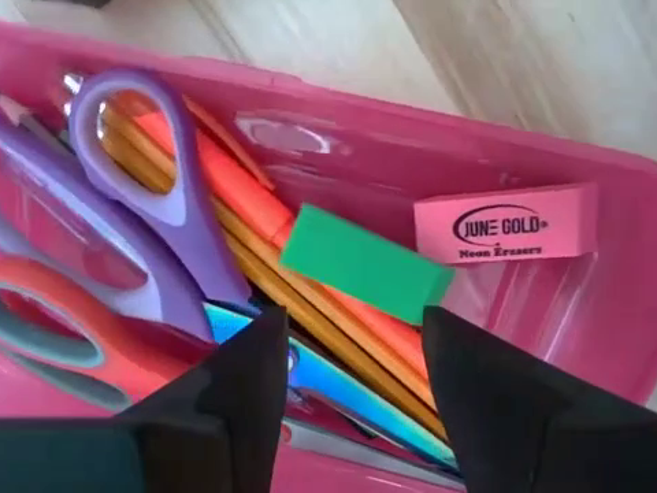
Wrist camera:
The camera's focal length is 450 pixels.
(1) To bring the pink eraser at (530, 223) to the green eraser at (336, 252), is the motion to the right or to the left in the image?
[1] right
[2] left
Solution: 2
(2) Is the pink eraser at (530, 223) too wide to go between the gripper's fingers at their full opening of 9.2 millimeters?
[1] Yes
[2] No
Solution: 1
